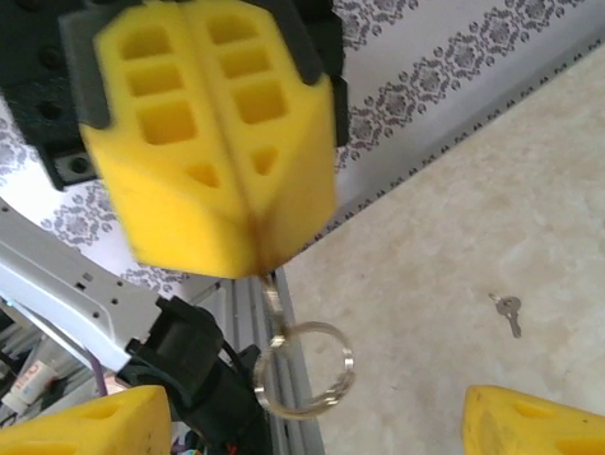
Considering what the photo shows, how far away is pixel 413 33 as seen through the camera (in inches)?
27.07

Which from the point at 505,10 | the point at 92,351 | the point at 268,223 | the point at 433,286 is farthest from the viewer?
the point at 505,10

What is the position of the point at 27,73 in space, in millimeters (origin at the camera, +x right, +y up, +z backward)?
(-72, 40, -131)

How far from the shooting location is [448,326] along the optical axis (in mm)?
441

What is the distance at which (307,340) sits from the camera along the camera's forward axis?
54.9 cm

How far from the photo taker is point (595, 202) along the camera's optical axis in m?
0.448

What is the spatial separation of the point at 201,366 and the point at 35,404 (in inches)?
23.41

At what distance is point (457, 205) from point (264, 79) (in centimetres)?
50.3

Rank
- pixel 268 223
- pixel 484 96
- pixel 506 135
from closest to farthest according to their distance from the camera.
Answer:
1. pixel 268 223
2. pixel 506 135
3. pixel 484 96

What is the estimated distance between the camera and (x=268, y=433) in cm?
46.7

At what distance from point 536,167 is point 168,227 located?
52.6 cm

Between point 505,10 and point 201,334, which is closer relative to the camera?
point 201,334

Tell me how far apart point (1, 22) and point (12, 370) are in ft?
4.251

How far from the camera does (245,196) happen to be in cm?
9.0

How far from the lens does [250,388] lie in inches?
20.14

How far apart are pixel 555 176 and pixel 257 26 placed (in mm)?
478

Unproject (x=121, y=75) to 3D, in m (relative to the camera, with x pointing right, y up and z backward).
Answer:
(-0.037, 0.031, -0.103)

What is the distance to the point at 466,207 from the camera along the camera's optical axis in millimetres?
559

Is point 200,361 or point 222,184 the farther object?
point 200,361

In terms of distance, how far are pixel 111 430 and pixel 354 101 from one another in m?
0.683

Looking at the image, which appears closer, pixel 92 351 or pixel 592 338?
pixel 592 338

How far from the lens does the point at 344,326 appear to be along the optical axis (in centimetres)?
52.9

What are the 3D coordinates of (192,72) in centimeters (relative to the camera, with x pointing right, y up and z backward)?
(-2.3, 3.2, -10.4)
